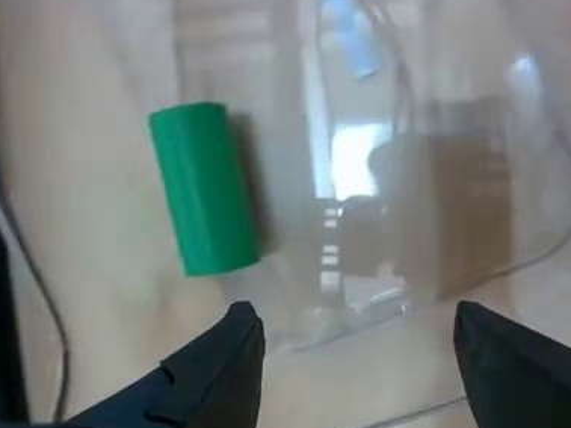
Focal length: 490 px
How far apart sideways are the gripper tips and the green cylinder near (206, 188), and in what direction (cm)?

Estimate: 4.9cm to the left.

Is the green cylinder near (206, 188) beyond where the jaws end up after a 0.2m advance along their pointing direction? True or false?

False.

